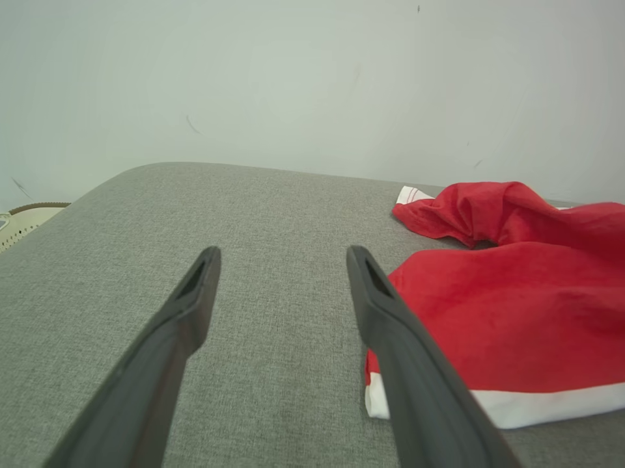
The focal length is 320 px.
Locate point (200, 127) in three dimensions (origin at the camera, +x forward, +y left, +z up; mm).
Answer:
(592, 217, 209)

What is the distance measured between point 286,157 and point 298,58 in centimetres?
17.7

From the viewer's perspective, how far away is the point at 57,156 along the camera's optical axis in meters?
0.62

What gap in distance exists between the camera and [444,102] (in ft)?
1.88

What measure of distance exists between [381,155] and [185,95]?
15.22 inches

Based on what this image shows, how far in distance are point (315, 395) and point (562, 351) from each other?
146mm

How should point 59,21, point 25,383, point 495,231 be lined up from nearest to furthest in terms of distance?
1. point 25,383
2. point 495,231
3. point 59,21

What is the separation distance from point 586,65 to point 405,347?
0.71 m

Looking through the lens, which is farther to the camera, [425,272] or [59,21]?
[59,21]

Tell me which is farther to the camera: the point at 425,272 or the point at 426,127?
the point at 426,127

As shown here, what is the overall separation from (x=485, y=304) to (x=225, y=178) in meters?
0.32

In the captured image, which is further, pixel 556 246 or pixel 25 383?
pixel 556 246

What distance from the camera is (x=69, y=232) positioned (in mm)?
292

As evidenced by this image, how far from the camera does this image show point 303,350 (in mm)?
206

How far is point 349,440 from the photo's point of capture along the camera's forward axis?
0.17 metres

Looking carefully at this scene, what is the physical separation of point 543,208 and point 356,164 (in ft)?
1.31

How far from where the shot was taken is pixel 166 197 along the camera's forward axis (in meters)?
0.35

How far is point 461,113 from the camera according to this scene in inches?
22.89

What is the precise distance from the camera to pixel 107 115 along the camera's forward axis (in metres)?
0.58

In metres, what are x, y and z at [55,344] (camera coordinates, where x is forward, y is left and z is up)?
(0.188, 0.166, -0.073)

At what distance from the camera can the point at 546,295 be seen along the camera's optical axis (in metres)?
0.21

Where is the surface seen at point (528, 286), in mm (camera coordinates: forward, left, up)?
(228, -145, -36)

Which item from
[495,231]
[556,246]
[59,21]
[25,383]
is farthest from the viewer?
[59,21]
